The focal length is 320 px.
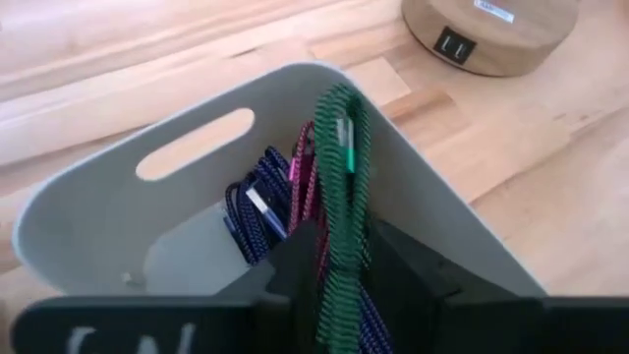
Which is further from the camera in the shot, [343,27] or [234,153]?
[343,27]

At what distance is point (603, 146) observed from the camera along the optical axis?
0.260 metres

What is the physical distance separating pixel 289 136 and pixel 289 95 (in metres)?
0.034

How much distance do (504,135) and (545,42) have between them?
8.0 centimetres

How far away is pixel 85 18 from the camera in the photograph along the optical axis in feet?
0.805

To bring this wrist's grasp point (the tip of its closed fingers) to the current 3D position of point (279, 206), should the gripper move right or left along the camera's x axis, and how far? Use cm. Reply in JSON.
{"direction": "left", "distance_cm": 3.0}

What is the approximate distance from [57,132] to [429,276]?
24.6cm

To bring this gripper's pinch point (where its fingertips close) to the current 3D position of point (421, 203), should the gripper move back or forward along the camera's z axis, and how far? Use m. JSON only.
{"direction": "forward", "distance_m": 0.036}

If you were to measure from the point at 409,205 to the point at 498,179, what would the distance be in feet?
0.402

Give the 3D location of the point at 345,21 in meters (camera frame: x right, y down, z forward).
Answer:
(0.025, -0.140, 0.278)

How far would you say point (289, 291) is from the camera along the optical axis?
6.0 centimetres

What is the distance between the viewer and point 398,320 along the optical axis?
0.080 m

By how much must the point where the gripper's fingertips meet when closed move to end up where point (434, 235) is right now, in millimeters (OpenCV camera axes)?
(45, 7, 41)

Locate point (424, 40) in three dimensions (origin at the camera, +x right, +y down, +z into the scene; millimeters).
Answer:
(92, -120, 271)

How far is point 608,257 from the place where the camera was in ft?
0.728

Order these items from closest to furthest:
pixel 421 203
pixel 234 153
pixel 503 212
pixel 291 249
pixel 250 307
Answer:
pixel 250 307 < pixel 291 249 < pixel 421 203 < pixel 234 153 < pixel 503 212

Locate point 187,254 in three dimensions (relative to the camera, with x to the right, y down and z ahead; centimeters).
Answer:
(-7.6, 4.3, 18.4)

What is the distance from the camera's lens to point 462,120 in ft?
0.826

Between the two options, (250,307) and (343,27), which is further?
(343,27)

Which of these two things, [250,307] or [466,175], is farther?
[466,175]

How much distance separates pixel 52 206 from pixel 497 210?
253 mm

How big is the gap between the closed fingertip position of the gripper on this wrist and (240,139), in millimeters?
86

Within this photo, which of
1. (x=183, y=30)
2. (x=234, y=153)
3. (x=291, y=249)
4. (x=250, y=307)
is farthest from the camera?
(x=183, y=30)

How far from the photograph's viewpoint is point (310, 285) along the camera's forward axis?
77 millimetres

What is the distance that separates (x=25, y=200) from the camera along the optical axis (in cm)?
18.9

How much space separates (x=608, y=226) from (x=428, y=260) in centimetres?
24.6

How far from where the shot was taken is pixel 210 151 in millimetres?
162
